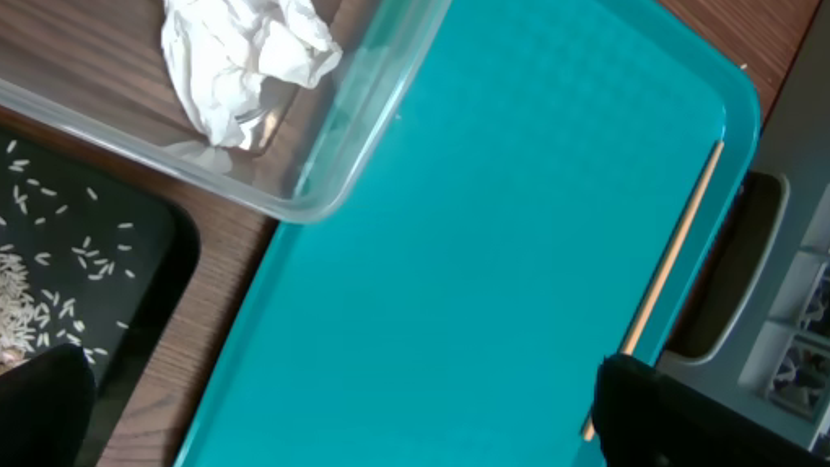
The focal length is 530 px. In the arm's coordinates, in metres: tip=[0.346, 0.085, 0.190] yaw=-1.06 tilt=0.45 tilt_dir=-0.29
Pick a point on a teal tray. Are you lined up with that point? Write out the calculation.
Teal tray: pixel (435, 316)
Spot straight below the gripper: (220, 196)
Gap right in the picture ≈ 0.131 m
Gap up in the picture ≈ -0.083 m
Picture right, in the arm's axes = (cos(yaw), sin(yaw)) = (cos(-1.06), sin(-1.06)) = (0.489, -0.872)
Picture up, in the arm's axes = (-sin(yaw), cos(yaw)) = (0.872, 0.489)
Move = gap right * picture right + gap up * picture up = 0.131 * (0.489, -0.872) + (-0.083) * (0.872, 0.489) = (-0.008, -0.155) m
New position = tip + move = (0.346, 0.085) + (-0.008, -0.155) = (0.338, -0.070) m
Distance to move = sqrt((-0.008)^2 + (-0.155)^2) = 0.155 m
Lined up (within 0.02 m)? 0.155 >= 0.02, so no
